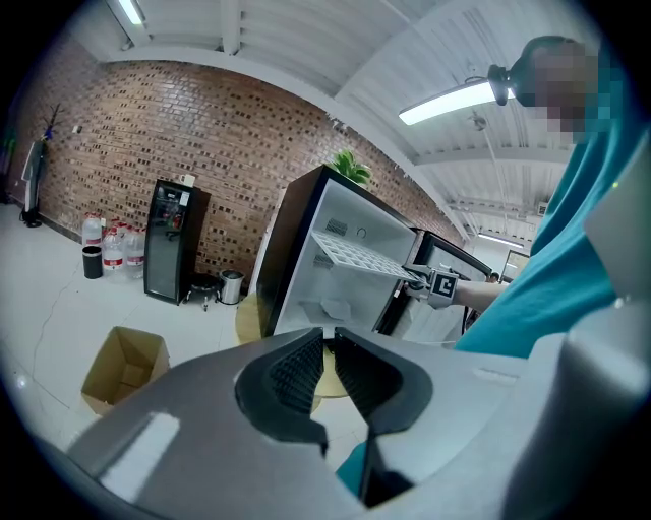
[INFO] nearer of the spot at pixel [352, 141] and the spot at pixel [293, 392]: spot at pixel [293, 392]
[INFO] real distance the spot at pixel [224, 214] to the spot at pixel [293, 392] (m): 1.922
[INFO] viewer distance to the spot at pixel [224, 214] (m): 1.512
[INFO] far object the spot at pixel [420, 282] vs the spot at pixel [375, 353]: spot at pixel [420, 282]
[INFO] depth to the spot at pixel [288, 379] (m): 0.065
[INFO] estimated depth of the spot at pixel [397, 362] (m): 0.059
